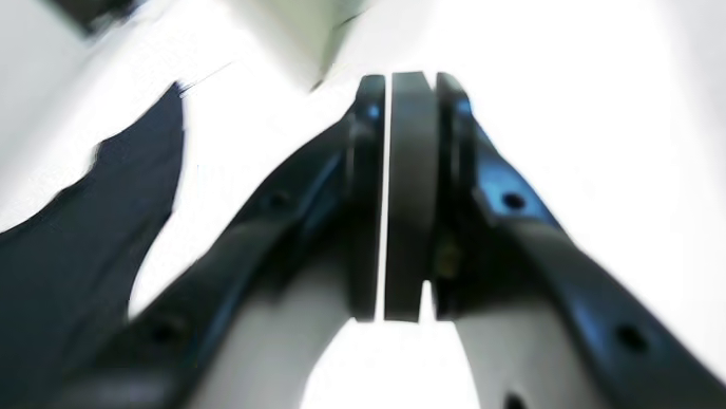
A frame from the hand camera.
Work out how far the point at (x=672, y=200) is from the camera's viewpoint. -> 23.7 cm
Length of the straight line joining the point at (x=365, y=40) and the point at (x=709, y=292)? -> 34.6 cm
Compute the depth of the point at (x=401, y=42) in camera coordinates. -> 44.3 cm
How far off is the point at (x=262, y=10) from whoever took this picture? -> 44.6 cm
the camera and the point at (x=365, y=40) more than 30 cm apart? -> yes
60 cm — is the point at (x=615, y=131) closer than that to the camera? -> yes
